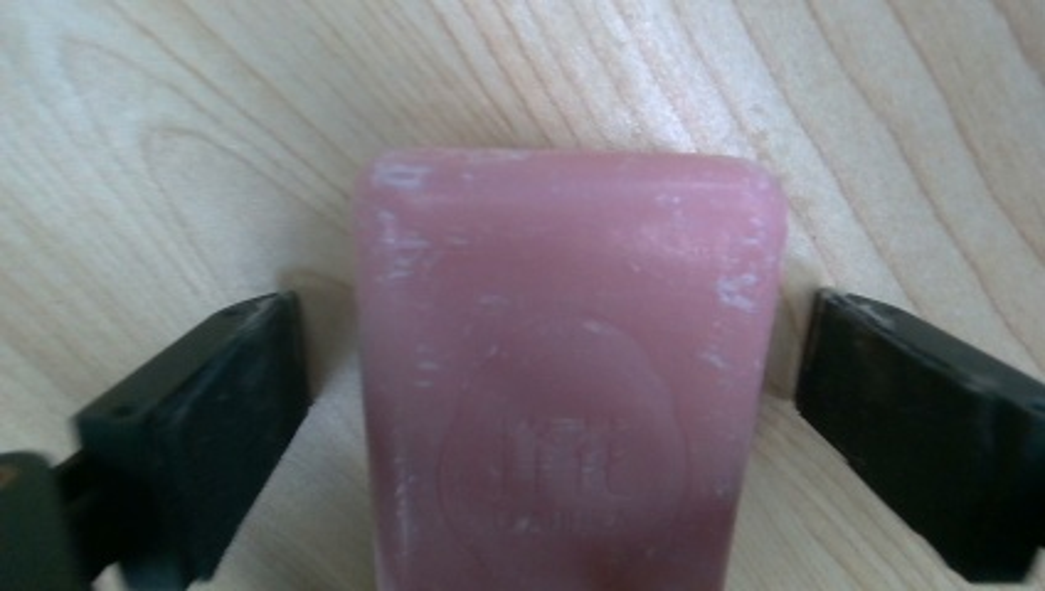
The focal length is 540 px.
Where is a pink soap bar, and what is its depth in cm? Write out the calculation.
Location: (568, 272)
Edges: (363, 370), (760, 370)
Size in pixels = 760 - 363 = 397 px
Real size ≈ 4.6 cm
Depth = focal length * real size / size in pixels = 540 * 4.6 / 397 = 6.3 cm
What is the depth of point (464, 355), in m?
0.06
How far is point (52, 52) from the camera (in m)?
0.08
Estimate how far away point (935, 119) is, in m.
0.08
